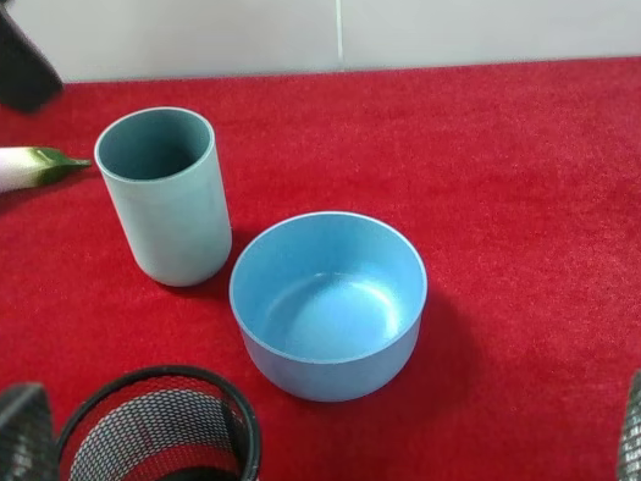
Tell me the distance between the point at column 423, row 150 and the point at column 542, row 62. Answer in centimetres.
16.1 centimeters
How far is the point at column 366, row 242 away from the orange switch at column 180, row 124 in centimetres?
not in the image
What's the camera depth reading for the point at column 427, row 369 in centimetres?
41.1 centimeters
